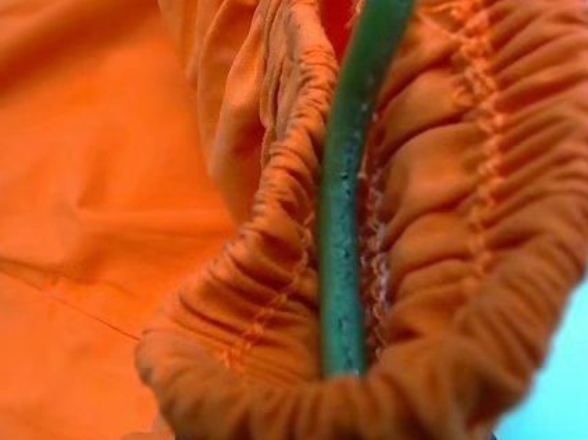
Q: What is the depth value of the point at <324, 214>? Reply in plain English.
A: 9.3 centimetres or so.
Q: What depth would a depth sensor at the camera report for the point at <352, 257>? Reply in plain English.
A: Looks like 9.2 centimetres.
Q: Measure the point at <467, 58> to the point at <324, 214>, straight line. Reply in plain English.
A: About 3.3 centimetres apart.
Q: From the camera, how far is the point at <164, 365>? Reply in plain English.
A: About 7.9 centimetres from the camera.
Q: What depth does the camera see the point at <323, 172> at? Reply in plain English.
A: The camera is 9.5 centimetres from the point at <323, 172>.
